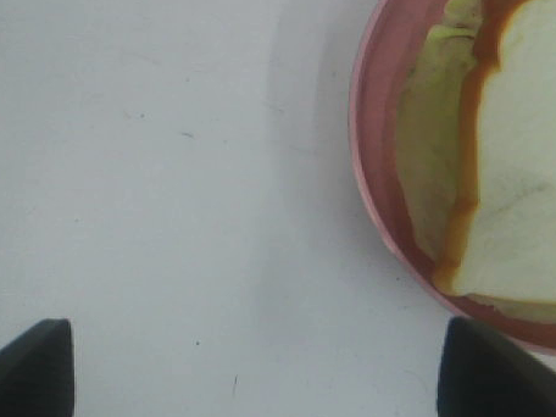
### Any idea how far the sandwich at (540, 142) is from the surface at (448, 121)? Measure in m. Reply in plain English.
They're about 0.038 m apart.

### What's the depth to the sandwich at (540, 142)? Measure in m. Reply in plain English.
It's about 0.247 m away.

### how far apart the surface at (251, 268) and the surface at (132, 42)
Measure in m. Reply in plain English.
Straight line: 0.120 m.

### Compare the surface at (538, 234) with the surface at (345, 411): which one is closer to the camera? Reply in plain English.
Going with the surface at (538, 234).

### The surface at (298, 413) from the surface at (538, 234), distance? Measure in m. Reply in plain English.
Looks like 0.133 m.

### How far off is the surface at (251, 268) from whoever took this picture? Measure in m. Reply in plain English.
The surface at (251, 268) sits about 0.286 m away.

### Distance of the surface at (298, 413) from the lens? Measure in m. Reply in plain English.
Around 0.285 m.

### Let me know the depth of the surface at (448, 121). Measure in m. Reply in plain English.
Depth: 0.265 m.

